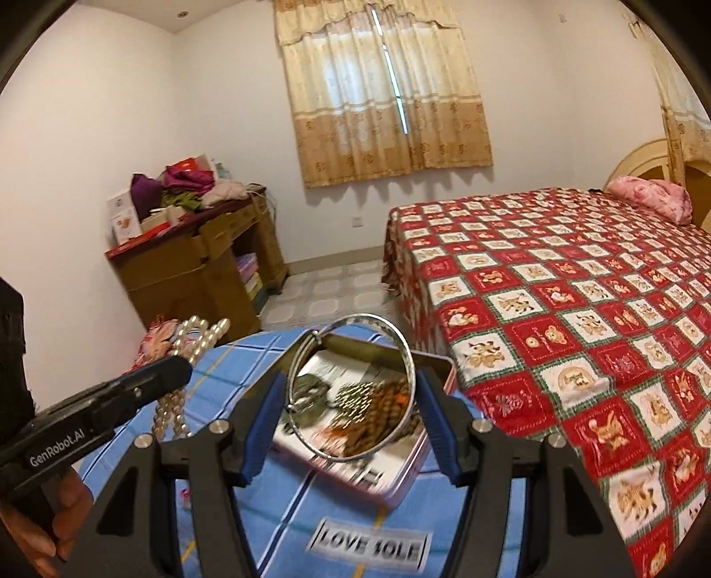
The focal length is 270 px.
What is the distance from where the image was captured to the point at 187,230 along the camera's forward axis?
39.07 inches

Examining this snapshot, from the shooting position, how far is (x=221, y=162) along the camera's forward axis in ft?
6.028

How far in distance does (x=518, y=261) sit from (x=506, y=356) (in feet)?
0.999

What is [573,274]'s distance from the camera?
418mm

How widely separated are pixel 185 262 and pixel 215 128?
1431 mm

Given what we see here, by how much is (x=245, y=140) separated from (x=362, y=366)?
214.1cm

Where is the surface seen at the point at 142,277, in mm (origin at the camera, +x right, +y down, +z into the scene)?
(-1026, -131, 1083)

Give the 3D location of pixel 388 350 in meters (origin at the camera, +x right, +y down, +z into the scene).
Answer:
(0.046, 0.052, 0.299)

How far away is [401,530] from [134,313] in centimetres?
160.1

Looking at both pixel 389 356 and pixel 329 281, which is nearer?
pixel 389 356

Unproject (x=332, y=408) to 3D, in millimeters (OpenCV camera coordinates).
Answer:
(-17, 119, 295)

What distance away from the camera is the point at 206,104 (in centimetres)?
156.2

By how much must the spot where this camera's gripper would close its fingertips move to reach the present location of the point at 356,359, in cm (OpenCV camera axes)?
(1.0, 3.7, 22.2)

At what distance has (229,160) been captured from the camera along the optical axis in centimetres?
183.9

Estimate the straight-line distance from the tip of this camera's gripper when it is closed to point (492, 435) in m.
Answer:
0.076

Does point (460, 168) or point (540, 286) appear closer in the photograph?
point (540, 286)

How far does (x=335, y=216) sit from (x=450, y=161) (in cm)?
102.5

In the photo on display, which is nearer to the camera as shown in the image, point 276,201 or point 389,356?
point 389,356

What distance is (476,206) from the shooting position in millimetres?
1013

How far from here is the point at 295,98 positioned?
1578 mm

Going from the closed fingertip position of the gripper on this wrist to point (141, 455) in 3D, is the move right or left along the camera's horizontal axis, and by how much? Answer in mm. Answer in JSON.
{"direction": "left", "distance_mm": 63}

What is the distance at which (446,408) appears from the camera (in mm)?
86

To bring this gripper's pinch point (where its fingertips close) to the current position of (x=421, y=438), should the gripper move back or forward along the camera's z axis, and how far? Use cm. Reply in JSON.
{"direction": "forward", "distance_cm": 6.1}

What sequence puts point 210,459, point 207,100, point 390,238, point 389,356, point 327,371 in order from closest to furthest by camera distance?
point 210,459 → point 389,356 → point 327,371 → point 390,238 → point 207,100

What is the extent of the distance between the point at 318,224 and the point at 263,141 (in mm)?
830

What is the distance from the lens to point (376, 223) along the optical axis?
2.135m

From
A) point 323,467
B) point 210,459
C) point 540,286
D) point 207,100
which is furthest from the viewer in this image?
point 207,100
